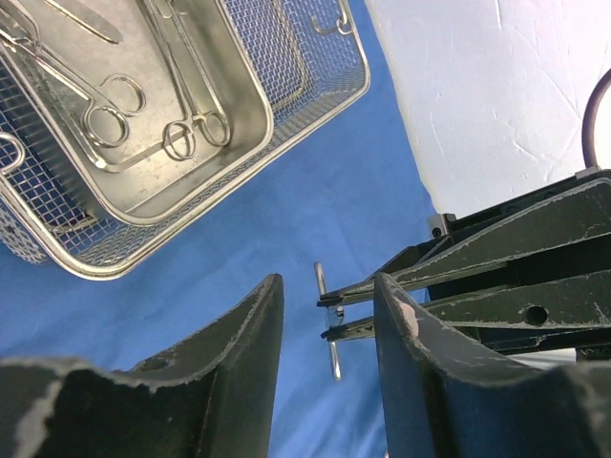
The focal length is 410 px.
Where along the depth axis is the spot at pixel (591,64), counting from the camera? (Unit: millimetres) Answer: 504
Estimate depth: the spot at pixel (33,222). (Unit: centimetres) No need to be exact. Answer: 18
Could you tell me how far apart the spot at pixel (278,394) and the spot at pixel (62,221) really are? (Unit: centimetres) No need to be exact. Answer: 23
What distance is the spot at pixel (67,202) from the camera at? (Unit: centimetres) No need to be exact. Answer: 25
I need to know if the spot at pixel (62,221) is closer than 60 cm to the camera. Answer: Yes
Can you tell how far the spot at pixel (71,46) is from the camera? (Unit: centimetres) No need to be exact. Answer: 25
